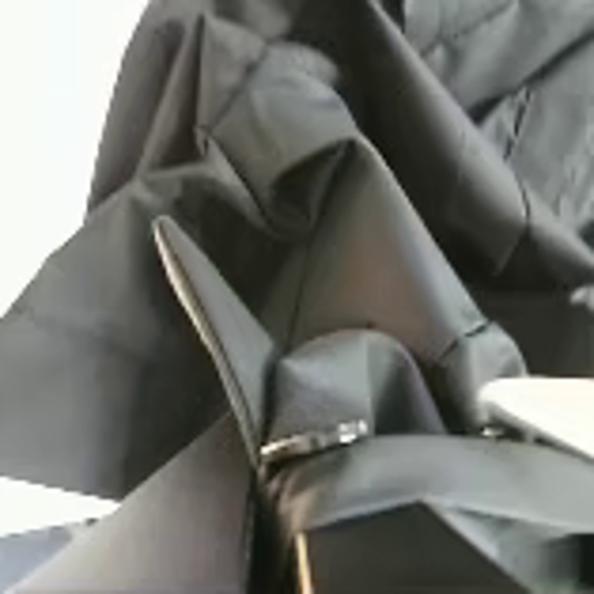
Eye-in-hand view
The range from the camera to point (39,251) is 9.9 in.
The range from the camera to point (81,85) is 9.5 in.
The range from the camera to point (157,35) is 9.8 in.
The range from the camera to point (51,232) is 9.9 in.
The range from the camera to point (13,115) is 9.0 in.
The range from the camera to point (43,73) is 9.1 in.
